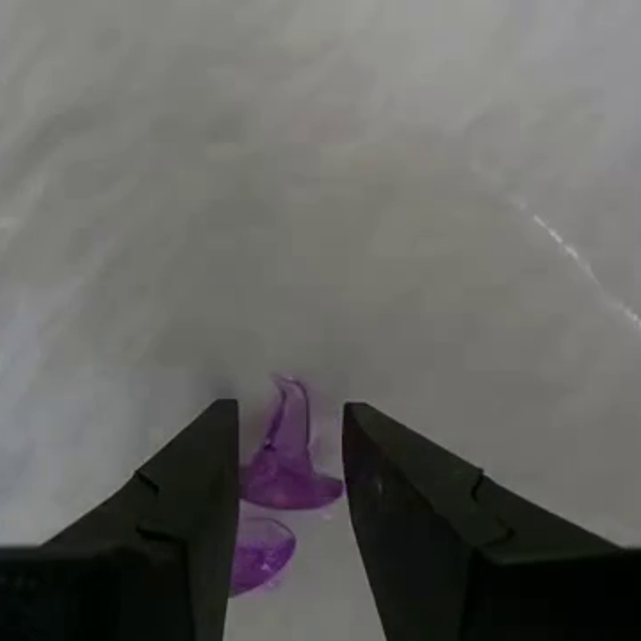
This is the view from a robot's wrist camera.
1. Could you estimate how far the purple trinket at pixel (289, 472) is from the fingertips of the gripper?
1.4 centimeters
